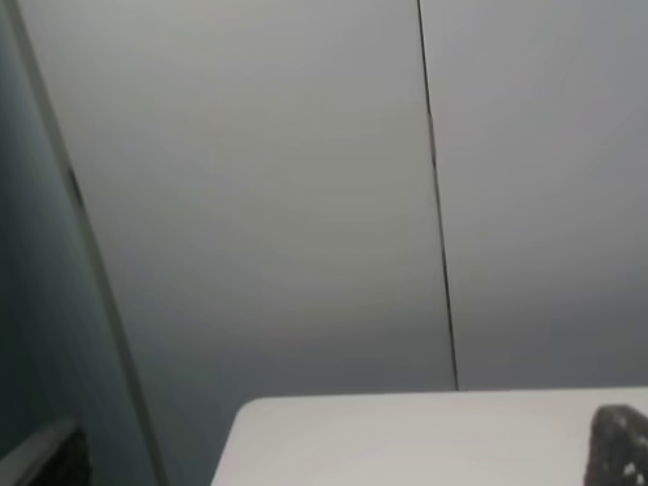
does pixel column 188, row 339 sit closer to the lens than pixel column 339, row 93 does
no
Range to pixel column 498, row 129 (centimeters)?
76.7
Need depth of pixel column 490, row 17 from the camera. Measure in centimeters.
71.7
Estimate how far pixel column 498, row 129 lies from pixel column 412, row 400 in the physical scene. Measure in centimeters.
29.1
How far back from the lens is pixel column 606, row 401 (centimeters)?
78.7
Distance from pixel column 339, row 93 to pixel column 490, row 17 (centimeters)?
15.4
